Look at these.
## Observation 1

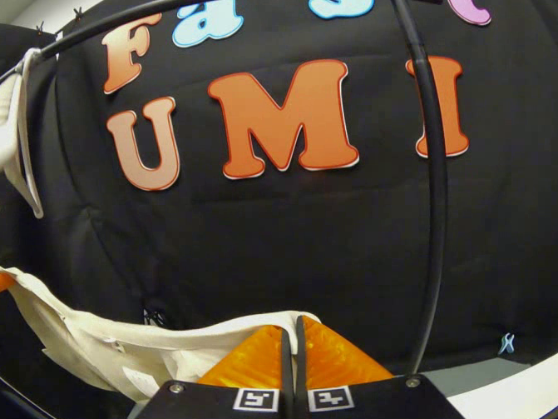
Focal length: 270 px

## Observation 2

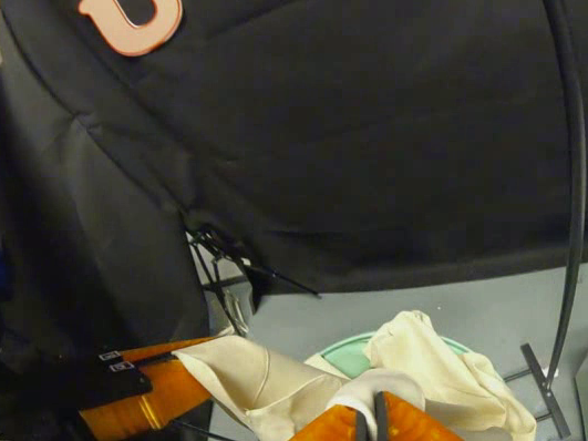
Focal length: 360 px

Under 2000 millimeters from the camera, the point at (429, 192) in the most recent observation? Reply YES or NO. YES
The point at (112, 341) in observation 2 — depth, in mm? 1119 millimeters
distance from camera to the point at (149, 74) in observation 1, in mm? 709 millimeters
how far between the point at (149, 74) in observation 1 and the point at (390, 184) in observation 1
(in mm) 870 millimeters
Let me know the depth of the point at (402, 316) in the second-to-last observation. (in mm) 863 millimeters
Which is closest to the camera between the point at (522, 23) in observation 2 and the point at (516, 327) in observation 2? the point at (522, 23) in observation 2
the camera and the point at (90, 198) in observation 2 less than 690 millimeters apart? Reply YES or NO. NO
